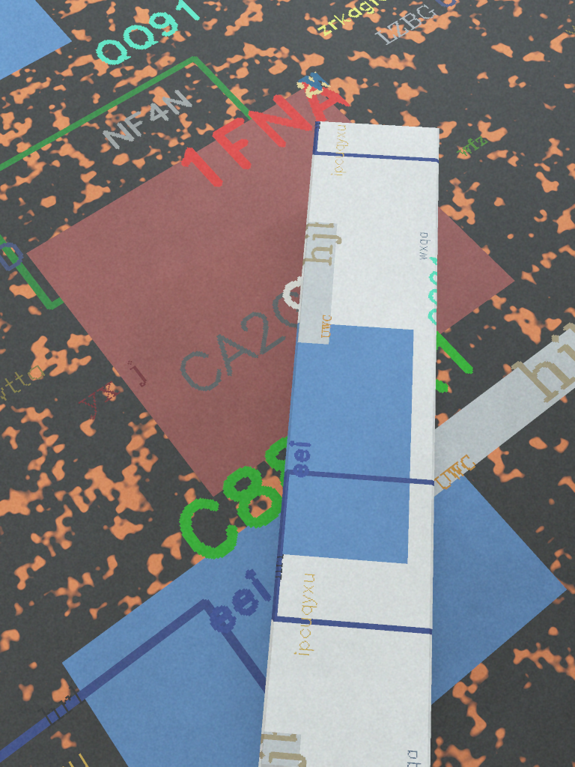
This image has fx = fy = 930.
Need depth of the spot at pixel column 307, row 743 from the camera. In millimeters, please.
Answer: 227
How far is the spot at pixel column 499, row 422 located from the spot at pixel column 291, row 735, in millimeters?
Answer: 134
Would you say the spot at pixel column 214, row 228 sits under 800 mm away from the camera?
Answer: Yes
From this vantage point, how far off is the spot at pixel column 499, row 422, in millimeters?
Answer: 314
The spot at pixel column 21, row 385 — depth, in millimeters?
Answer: 322
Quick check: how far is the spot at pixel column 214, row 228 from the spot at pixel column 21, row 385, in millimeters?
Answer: 92
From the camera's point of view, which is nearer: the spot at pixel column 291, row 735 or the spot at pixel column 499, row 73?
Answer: spot at pixel column 291, row 735
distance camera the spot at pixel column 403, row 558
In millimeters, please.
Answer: 246
